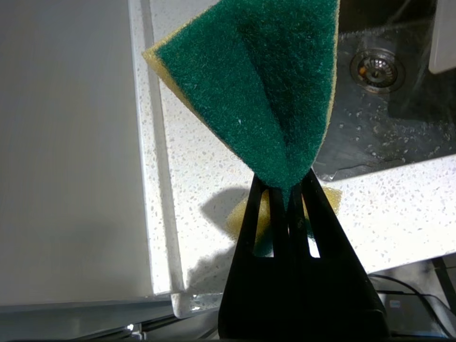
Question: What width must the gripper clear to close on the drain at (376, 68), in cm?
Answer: 11.5 cm

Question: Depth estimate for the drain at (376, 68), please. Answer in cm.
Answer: 67.1 cm

